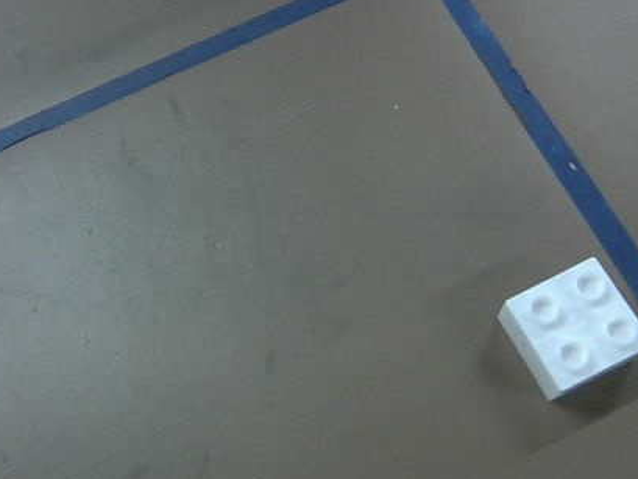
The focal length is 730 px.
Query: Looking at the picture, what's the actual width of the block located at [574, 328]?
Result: 0.034 meters.
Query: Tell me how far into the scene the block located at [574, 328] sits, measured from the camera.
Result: 0.219 meters.
